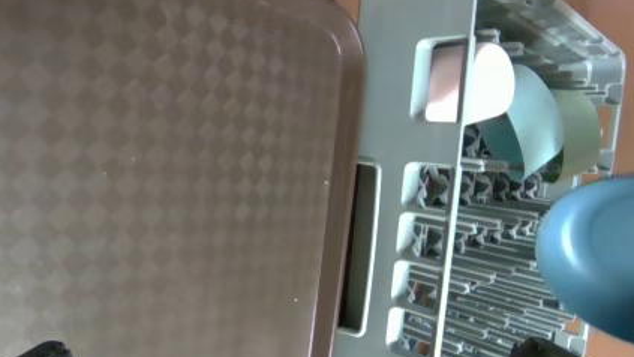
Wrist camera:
What's the range from the camera to the point at x=110, y=293?
[A] 27.7 centimetres [B] 13.2 centimetres
[A] 27.7 centimetres
Please determine whether the point at x=372, y=0 is closer to the camera than the point at x=266, y=149.
[A] Yes [B] No
[B] No
What depth would a depth sensor at the camera report for the point at x=574, y=35?
[A] 58.3 centimetres [B] 36.7 centimetres
[A] 58.3 centimetres
how far away is the point at x=195, y=51 from the point at x=27, y=48
[A] 15.6 centimetres [B] 9.9 centimetres
[B] 9.9 centimetres
What distance is the point at x=281, y=39 from the camera at?
[A] 5.6 centimetres [B] 35.7 centimetres [C] 19.3 centimetres [D] 10.4 centimetres
[B] 35.7 centimetres
Depth reading at the point at x=27, y=48?
[A] 23.3 centimetres [B] 14.9 centimetres
[A] 23.3 centimetres
Judging from the image, how far is the point at x=110, y=293 from the point at x=372, y=0?
[A] 30.5 centimetres [B] 49.6 centimetres
[A] 30.5 centimetres
